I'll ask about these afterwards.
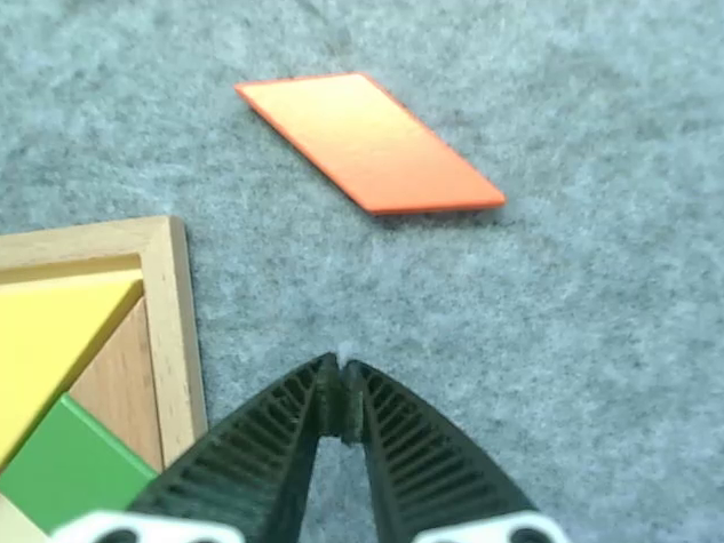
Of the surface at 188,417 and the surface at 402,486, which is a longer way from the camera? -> the surface at 188,417
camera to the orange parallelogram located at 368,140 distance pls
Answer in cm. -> ~13.1 cm
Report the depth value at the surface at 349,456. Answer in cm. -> ~14.3 cm
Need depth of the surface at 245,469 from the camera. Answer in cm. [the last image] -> ~8.8 cm
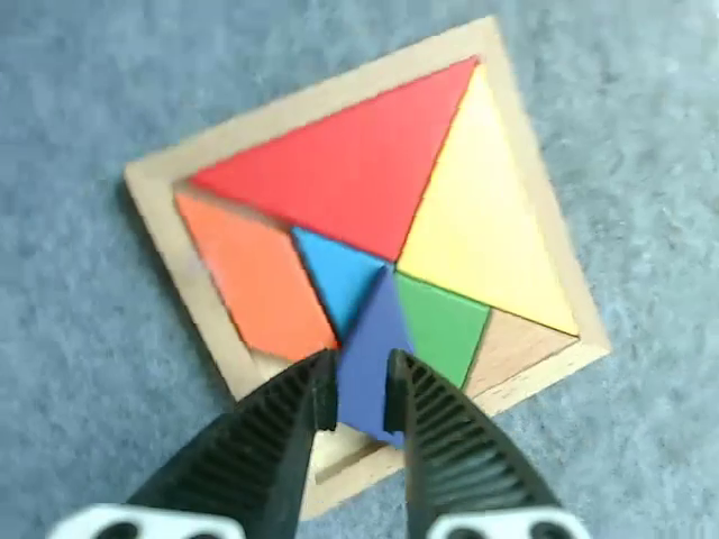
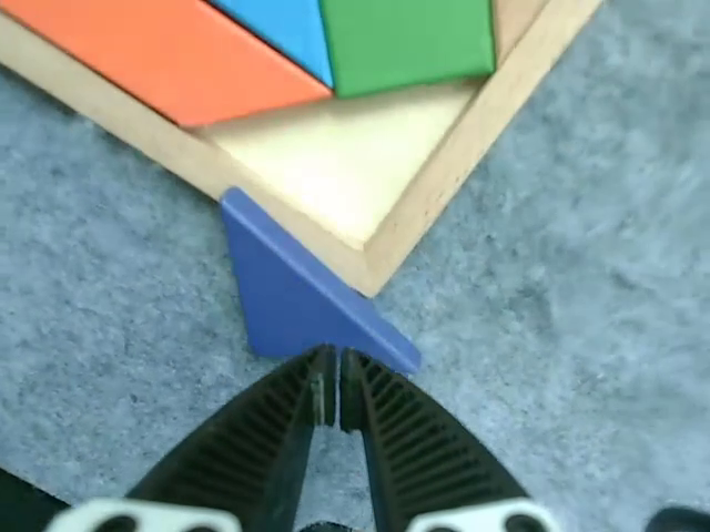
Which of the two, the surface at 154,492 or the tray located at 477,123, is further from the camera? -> the tray located at 477,123
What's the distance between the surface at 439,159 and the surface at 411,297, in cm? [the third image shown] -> ~4.1 cm
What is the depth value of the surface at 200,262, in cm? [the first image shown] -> ~14.7 cm
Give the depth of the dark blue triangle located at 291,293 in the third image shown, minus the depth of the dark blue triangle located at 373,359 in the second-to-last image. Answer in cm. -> -3.0 cm
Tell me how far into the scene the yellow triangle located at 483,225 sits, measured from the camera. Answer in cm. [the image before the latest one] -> ~16.6 cm
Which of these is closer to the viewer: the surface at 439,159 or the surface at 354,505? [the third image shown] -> the surface at 439,159
